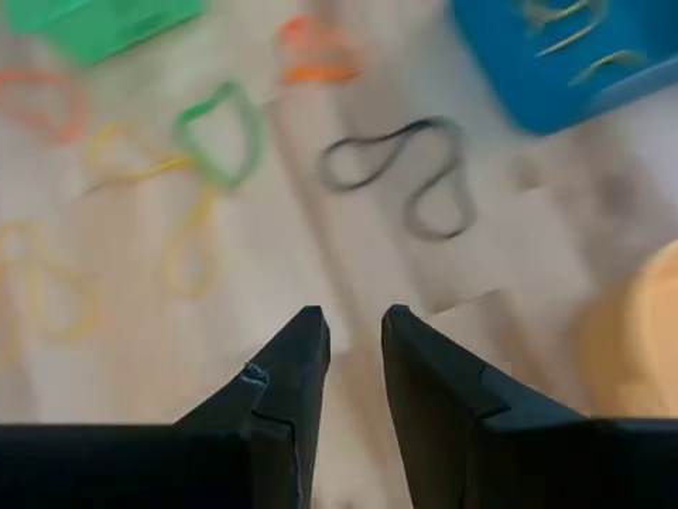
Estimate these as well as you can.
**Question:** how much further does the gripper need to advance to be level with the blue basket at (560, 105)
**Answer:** 13.7 centimetres

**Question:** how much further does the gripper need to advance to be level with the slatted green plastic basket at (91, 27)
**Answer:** 21.2 centimetres

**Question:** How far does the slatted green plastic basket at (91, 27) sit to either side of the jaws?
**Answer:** 14.8 centimetres to the left

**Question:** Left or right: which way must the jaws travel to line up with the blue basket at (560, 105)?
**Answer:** right

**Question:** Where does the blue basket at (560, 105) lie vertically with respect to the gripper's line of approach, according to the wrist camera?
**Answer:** 4.4 centimetres up

